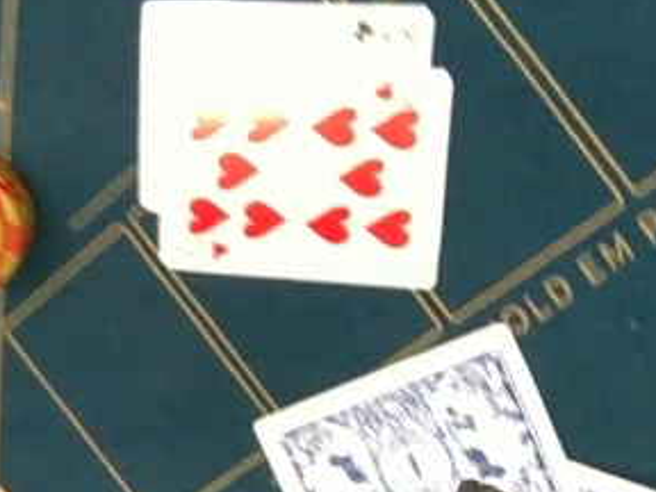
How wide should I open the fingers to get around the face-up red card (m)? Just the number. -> 0.059
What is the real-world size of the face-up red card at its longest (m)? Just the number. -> 0.093
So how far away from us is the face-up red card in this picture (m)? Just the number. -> 0.303
